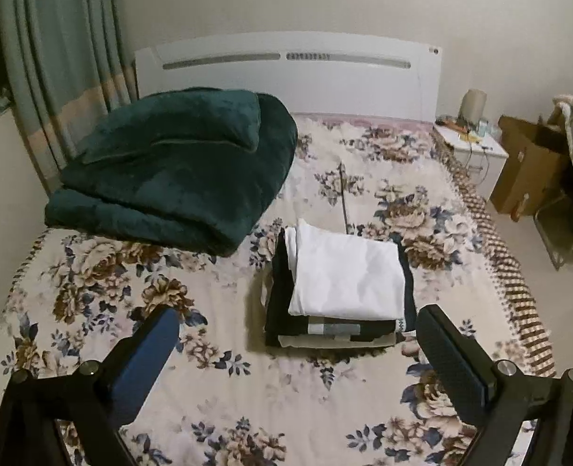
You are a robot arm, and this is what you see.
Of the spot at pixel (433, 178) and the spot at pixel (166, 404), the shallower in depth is the spot at pixel (166, 404).
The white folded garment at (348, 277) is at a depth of 516 millimeters.
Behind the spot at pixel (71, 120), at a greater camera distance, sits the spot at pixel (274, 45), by 244 millimeters.
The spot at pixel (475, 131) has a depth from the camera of 1420 millimeters.
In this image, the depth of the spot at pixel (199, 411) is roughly 498 millimeters.
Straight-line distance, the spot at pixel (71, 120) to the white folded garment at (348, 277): 1418 millimeters.
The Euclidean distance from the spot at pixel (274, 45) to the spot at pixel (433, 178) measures 1034 millimeters.
